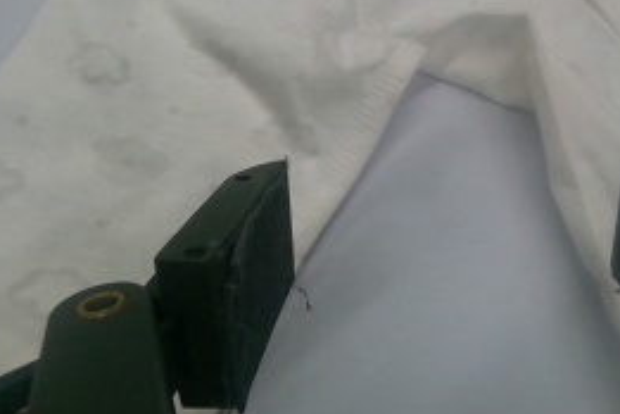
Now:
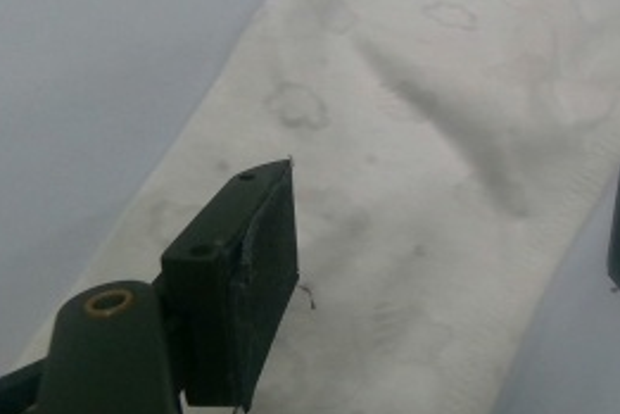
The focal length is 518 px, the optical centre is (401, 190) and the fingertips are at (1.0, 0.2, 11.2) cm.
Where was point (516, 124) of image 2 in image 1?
[303, 71]
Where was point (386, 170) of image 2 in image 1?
[187, 119]
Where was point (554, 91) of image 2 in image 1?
[343, 42]
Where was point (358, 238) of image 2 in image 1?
[155, 179]
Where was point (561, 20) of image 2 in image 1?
out of view
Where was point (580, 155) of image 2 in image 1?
[361, 96]
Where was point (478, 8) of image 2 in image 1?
out of view
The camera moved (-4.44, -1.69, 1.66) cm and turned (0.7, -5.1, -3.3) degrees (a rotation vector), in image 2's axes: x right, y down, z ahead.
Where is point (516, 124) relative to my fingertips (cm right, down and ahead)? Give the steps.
Match in image 1: (303, 71)
Lens distortion: small
Corrected for the turn = (303, 71) rotated by (-0.7, 5.1, 3.3) degrees = (357, 75)
Disparity in x = 357 - 516 = -159 px
Pixels from centre = 357 - 401 = -44 px
Depth = (focal length · move right - pixels from centre · move ahead) / disparity = (518 · (-4.44) - (-44) · 1.66) / (-159) = (-2299.92 - (-73.04)) / (-159) = -2226.88 / (-159) = 14.0 cm
Right of the camera = (x - centre x) · depth / focal length = (516 - 401) · 14.0 / 518 = 3.1 cm
Down from the camera = (y - centre y) · depth / focal length = (124 - 190) · 14.0 / 518 = -1.8 cm
Offset = (right, down, depth) - fingertips = (3.1, -1.8, 14.0) - (1.0, 0.2, 11.2) = (2.1, -2.0, 2.8) cm
Between the fingers? no
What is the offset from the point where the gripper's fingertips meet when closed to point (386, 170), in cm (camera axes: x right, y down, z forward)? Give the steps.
Match in image 1: (187, 119)
Lens distortion: small
Corrected for the turn = (187, 119) rotated by (-0.7, 5.1, 3.3) degrees = (244, 117)
Disparity in x = 244 - 386 = -142 px
Pixels from centre = 244 - 401 = -157 px
Depth = (focal length · move right - pixels from centre · move ahead) / disparity = (518 · (-4.44) - (-157) · 1.66) / (-142) = (-2299.92 - (-260.62)) / (-142) = -2039.3 / (-142) = 14.4 cm
Right of the camera = (x - centre x) · depth / focal length = (386 - 401) · 14.4 / 518 = -0.4 cm
Down from the camera = (y - centre y) · depth / focal length = (170 - 190) · 14.4 / 518 = -0.6 cm
Offset = (right, down, depth) - fingertips = (-0.4, -0.6, 14.4) - (1.0, 0.2, 11.2) = (-1.4, -0.8, 3.2) cm
Between the fingers? no
